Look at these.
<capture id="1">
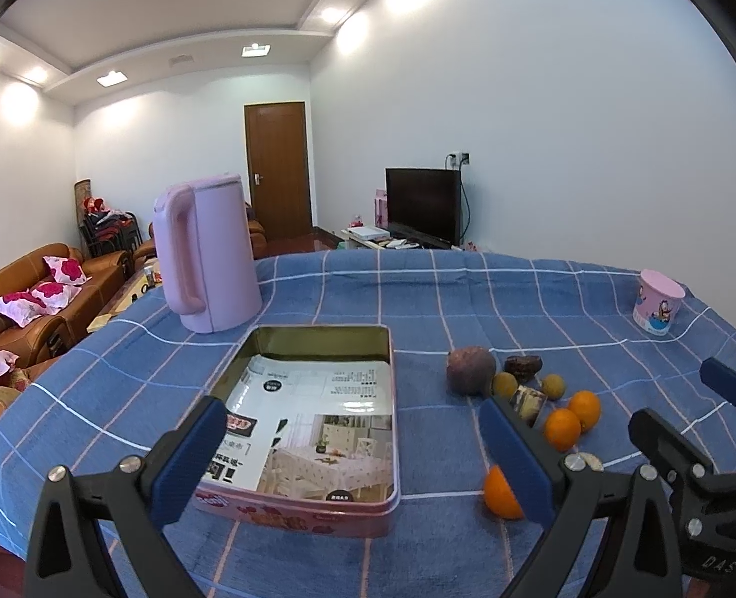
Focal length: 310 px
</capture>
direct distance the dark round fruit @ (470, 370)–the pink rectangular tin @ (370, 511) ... 16.2 cm
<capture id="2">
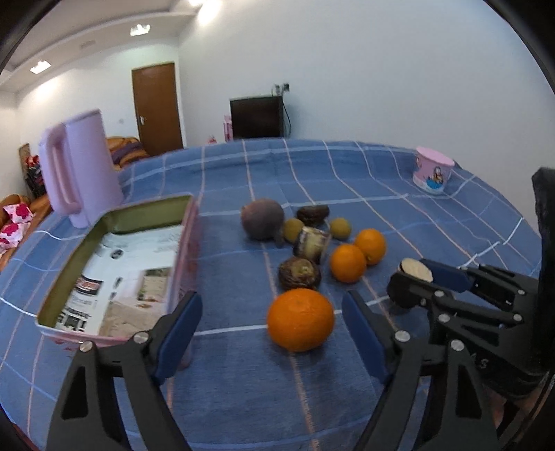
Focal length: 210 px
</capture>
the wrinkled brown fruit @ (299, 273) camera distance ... 17.3 cm
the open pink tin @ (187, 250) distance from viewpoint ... 18.2 cm
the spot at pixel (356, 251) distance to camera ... 18.3 cm
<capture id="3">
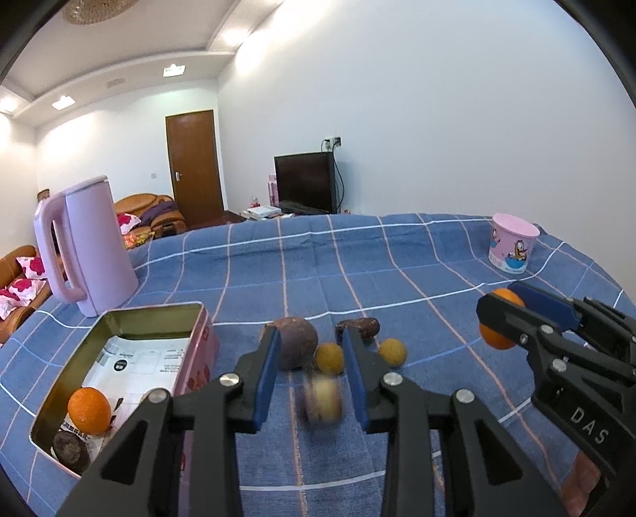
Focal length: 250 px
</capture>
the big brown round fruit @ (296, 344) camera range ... 18.9 cm
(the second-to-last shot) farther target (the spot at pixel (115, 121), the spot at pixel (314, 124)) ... the spot at pixel (115, 121)
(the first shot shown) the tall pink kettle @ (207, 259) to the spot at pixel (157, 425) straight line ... 22.2 cm
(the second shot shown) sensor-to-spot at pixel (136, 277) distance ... 19.5 cm
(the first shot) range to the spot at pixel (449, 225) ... 169.7 cm
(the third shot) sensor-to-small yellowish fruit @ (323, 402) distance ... 15.3 cm
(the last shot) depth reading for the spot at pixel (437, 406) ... 6.5 cm
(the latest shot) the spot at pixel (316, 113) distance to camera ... 161.2 cm
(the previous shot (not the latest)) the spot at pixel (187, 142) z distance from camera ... 375.8 cm
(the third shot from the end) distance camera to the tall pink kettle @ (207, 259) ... 36.0 cm
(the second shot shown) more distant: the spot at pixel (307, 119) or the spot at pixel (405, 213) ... the spot at pixel (307, 119)
